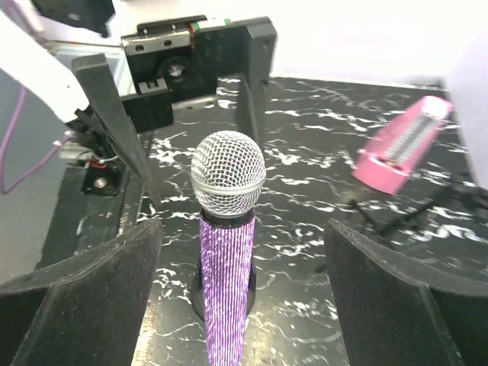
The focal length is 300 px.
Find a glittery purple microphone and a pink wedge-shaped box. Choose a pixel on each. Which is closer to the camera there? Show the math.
Glittery purple microphone: at (227, 162), depth ≈ 18.2 cm
Pink wedge-shaped box: at (392, 154), depth ≈ 55.4 cm
Comparison: 18.2 < 55.4
Closer: glittery purple microphone
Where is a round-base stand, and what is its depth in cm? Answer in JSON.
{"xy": [195, 293], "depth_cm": 50.6}
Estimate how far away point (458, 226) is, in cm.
59.8
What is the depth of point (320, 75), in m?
0.757
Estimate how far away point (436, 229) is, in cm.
59.1
